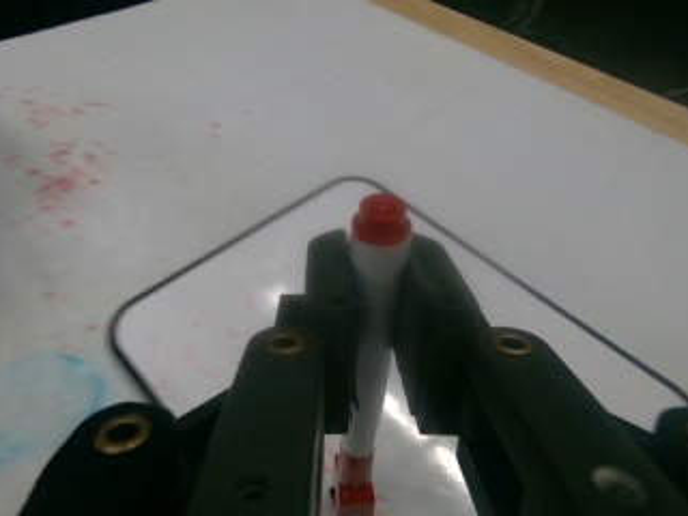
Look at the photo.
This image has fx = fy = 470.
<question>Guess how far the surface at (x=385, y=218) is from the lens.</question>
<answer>around 8.9 centimetres</answer>
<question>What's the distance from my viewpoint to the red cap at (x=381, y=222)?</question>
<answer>around 8.9 centimetres</answer>
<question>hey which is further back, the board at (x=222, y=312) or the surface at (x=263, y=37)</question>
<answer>the surface at (x=263, y=37)</answer>
